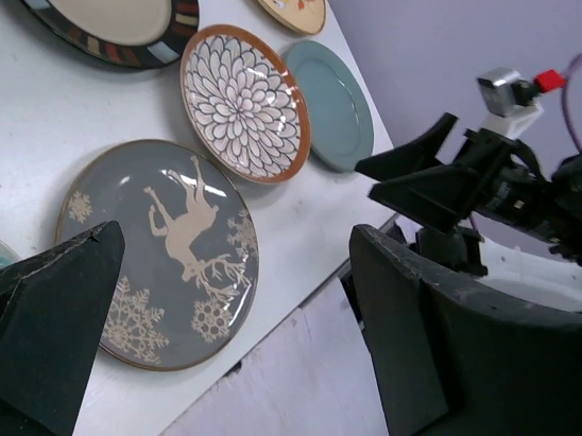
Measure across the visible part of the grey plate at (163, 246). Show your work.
True size ≈ 21.3 cm
Edges: (119, 145), (208, 358)
Apparent size = sqrt((208 - 119)^2 + (358 - 145)^2) = 231 px
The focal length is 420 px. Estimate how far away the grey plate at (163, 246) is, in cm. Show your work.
Distance from the camera = focal length * true size / apparent size = 420 * 21.3 / 231 = 38.7 cm
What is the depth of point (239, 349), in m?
0.433
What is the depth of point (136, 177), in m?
0.394
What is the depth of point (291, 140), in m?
0.553
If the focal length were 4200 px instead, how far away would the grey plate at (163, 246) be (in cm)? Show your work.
Distance from the camera = focal length * true size / apparent size = 4200 * 21.3 / 231 = 387.3 cm
